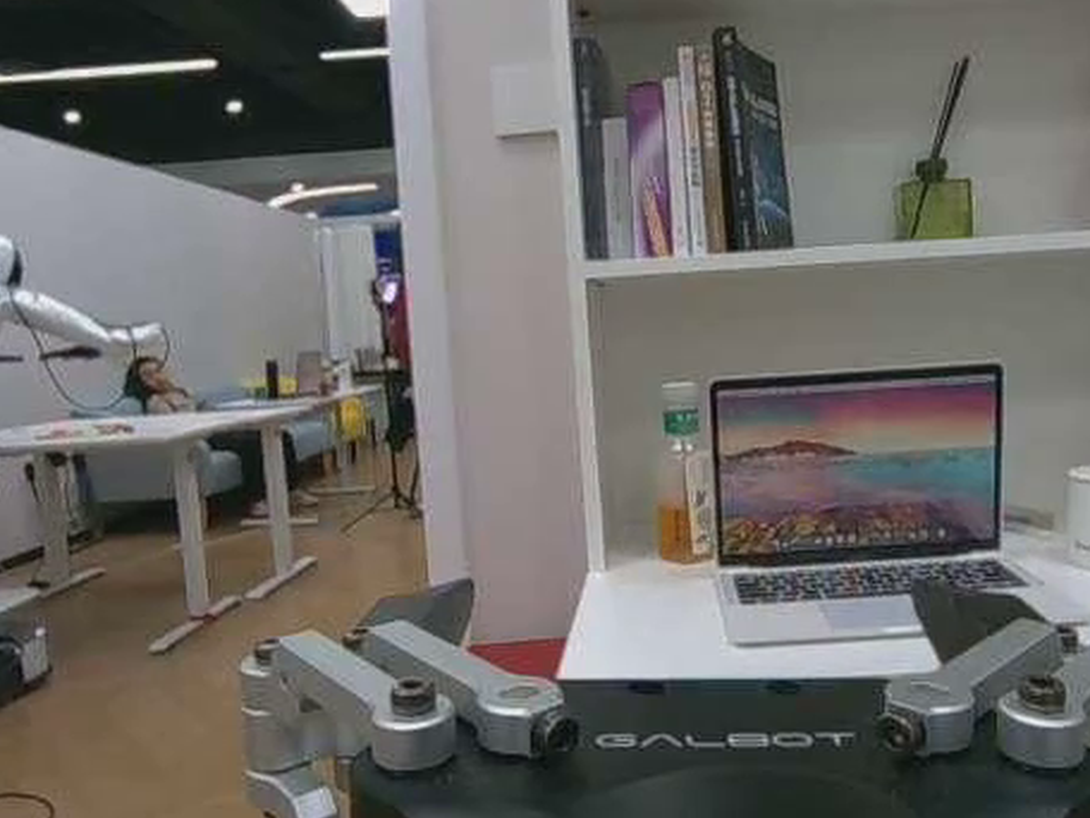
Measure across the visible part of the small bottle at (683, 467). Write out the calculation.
Physical size ≈ 20.2 cm
Opposite edges: (683, 383), (683, 563)
Size in pixels = 563 - 383 = 180 px
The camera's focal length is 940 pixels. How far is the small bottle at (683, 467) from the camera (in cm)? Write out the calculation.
Depth = focal length * physical size / size in pixels = 940 * 20.2 / 180 = 105.5 cm
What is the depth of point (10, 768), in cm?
235.6
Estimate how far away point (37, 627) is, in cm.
281.6
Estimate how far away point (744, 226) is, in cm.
106.6
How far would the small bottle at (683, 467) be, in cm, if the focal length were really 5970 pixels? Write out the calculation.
Depth = focal length * physical size / size in pixels = 5970 * 20.2 / 180 = 670.0 cm
